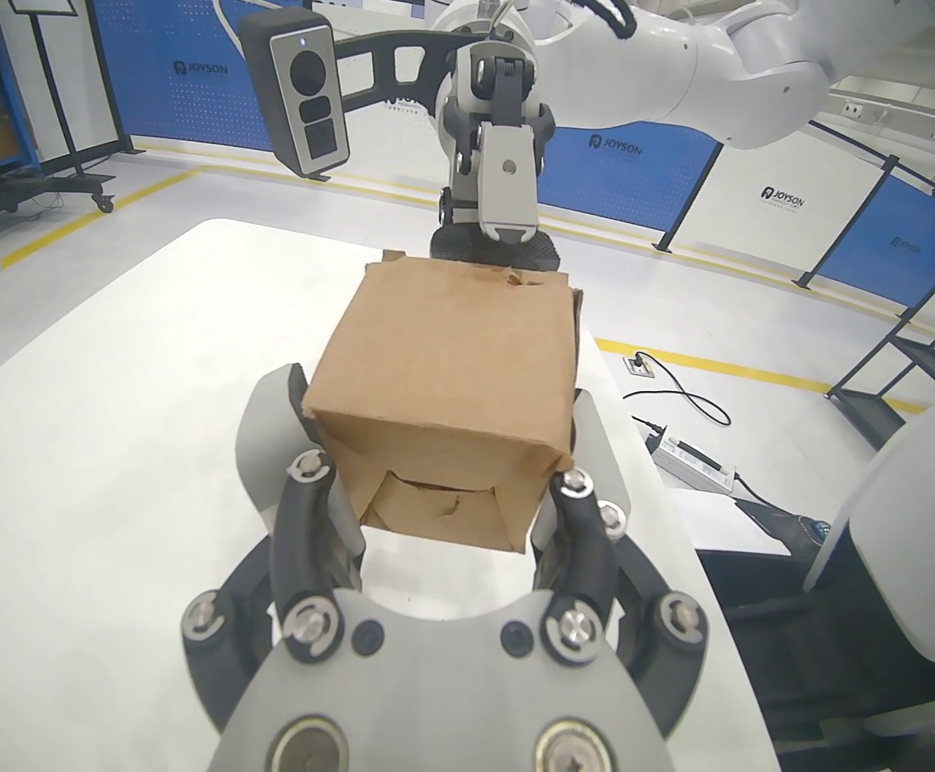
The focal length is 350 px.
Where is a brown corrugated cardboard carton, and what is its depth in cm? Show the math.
Pixel: (440, 398)
Edge pixels: (310, 383), (571, 416)
Apparent size = √((571 − 310)² + (416 − 383)²) = 263 px
True size ≈ 7.1 cm
Distance from the camera = focal length × true size / apparent size = 350 × 7.1 / 263 = 9.4 cm
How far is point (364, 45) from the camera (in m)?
0.177
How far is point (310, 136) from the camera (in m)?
0.174
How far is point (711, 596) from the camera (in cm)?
24.8
